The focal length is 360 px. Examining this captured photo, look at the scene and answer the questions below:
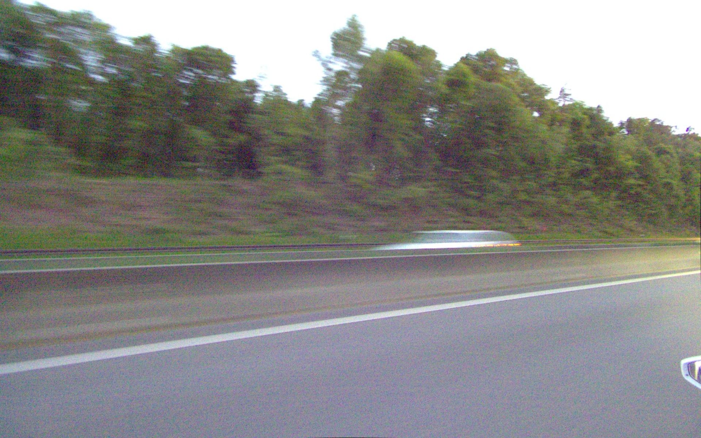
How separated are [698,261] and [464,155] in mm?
36748

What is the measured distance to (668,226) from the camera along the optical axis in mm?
76865

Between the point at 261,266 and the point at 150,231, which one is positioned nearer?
the point at 261,266

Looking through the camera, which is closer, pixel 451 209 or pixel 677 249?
pixel 677 249

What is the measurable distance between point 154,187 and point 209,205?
548 cm

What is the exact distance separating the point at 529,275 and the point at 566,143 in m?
67.1

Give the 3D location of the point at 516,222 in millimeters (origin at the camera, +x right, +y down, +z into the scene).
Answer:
(22388, 149, 49242)

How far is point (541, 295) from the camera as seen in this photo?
778cm

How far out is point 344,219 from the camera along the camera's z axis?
36102mm

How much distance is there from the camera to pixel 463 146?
50.7m

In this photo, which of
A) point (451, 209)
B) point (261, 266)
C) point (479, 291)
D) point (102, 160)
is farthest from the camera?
point (102, 160)

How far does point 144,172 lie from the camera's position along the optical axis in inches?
2354

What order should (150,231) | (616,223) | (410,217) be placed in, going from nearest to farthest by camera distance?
1. (150,231)
2. (410,217)
3. (616,223)

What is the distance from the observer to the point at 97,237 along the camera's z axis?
2285 cm

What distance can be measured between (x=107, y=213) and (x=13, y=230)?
5.62 m

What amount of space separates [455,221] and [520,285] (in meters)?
35.0

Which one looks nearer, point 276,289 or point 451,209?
point 276,289

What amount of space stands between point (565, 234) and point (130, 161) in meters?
62.0

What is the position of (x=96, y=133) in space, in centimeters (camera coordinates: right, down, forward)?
(-3576, -1185, 5001)

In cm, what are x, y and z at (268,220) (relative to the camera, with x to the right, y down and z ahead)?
(-744, -11, 3138)

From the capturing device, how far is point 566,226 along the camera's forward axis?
5605 cm

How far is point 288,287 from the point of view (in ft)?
19.2

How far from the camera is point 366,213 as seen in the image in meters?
37.8
